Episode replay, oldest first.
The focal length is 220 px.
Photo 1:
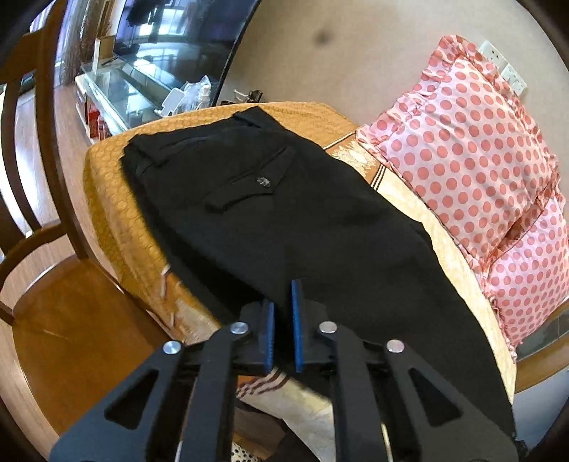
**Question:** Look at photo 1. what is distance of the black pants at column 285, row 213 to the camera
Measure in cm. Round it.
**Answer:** around 17 cm

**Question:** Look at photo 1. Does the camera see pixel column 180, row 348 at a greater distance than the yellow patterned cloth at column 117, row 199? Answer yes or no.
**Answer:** no

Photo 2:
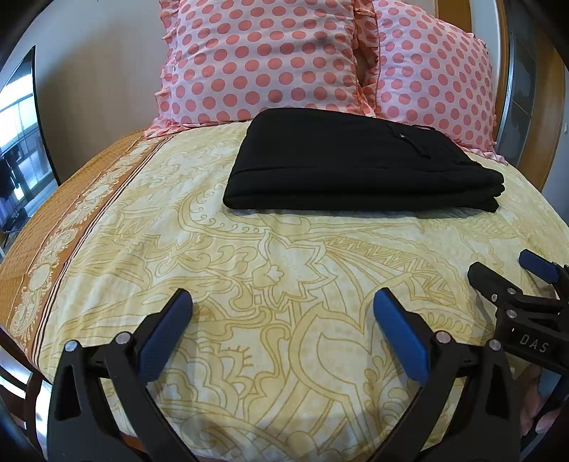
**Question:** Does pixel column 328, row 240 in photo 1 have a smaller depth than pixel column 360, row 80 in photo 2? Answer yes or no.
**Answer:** yes

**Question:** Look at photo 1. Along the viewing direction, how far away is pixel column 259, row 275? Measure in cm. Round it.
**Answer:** around 12 cm

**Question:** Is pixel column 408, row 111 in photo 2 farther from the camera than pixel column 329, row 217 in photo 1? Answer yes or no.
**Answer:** yes

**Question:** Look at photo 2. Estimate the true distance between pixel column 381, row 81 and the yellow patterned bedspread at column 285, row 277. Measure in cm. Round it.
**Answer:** around 50 cm

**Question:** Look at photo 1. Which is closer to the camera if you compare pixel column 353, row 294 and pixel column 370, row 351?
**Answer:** pixel column 370, row 351

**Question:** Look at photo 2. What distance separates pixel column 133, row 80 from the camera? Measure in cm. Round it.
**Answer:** around 40 cm

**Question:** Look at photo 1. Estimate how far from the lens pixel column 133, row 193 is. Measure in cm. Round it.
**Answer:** around 14 cm

